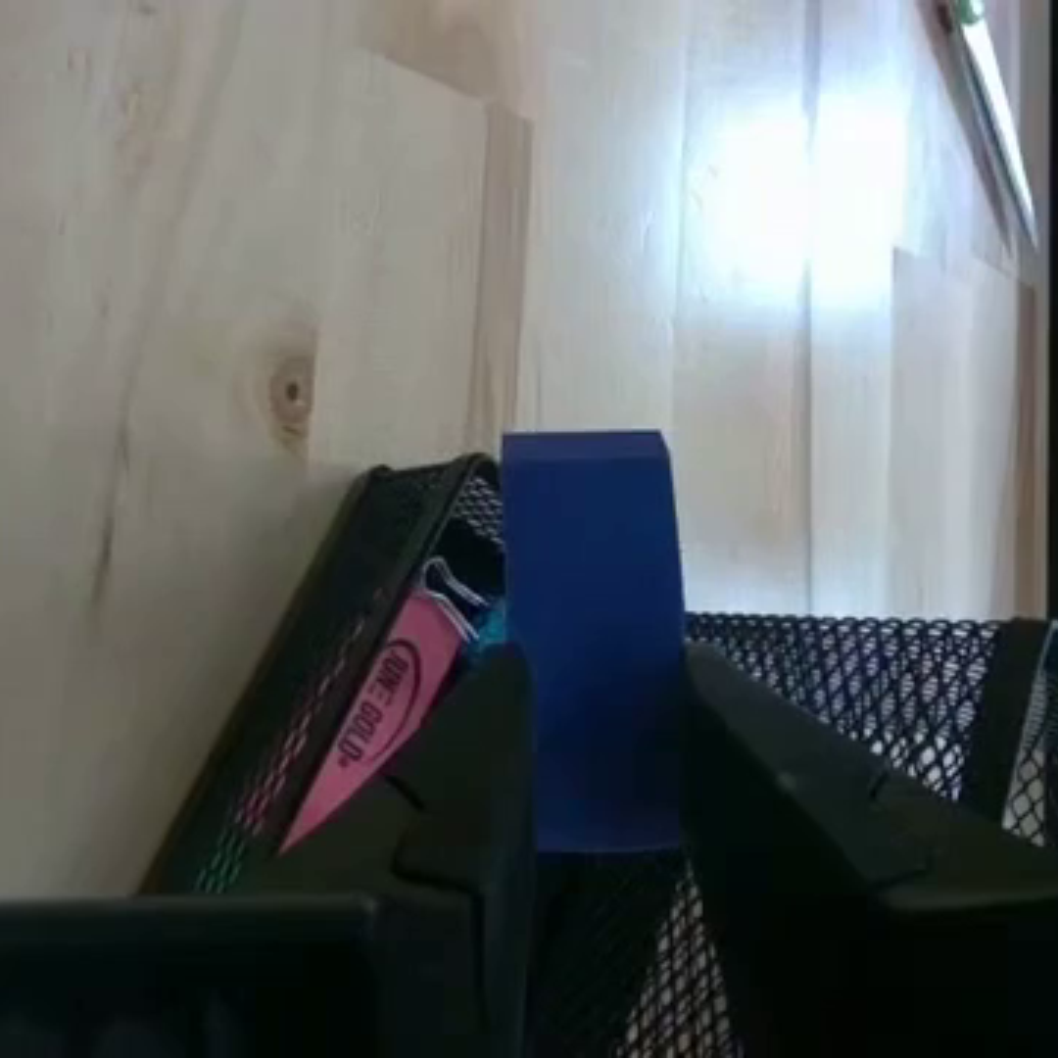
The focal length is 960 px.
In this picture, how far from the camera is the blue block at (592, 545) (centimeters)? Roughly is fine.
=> Approx. 11 centimeters
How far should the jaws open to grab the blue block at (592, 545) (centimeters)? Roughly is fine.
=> Approx. 2 centimeters
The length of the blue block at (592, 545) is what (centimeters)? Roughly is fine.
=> Approx. 5 centimeters
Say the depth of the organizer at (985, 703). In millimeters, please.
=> Approx. 119 millimeters
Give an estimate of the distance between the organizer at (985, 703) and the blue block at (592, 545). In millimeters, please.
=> Approx. 56 millimeters
